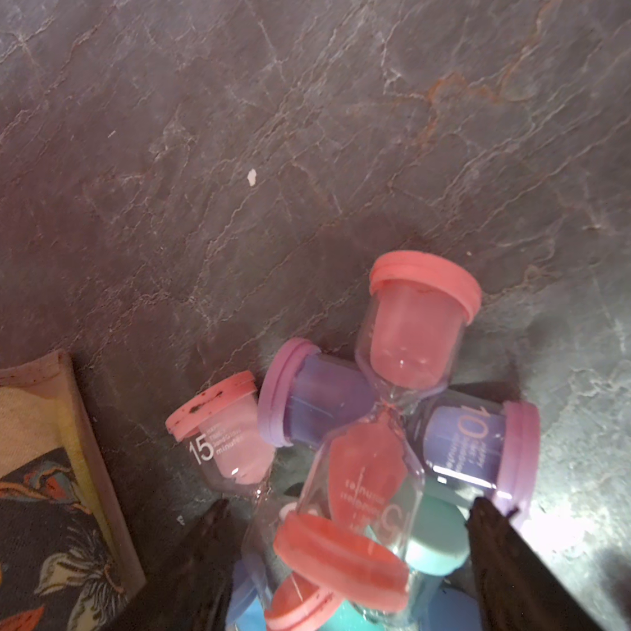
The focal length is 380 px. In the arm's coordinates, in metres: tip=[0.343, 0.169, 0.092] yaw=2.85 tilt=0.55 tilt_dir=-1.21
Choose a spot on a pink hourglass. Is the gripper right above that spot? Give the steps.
Pink hourglass: pixel (373, 464)
Spot straight below the gripper: (368, 495)
Error right in the picture ≈ -0.001 m
Error up in the picture ≈ 0.005 m
Picture right, in the arm's axes = (cos(yaw), sin(yaw)) = (cos(2.85), sin(2.85)) = (-0.958, 0.287)
Picture up, in the arm's axes = (-sin(yaw), cos(yaw)) = (-0.287, -0.958)
Move = error right × picture right + error up × picture up = -0.001 × (-0.958, 0.287) + 0.005 × (-0.287, -0.958) = (0.000, -0.005) m
Goal = tip + move = (0.343, 0.169) + (0.000, -0.005) = (0.343, 0.164) m
Length of the move = √(0.000² + (-0.005)²) = 0.005 m
Lined up (within 0.02 m)? 0.005 < 0.02, so yes
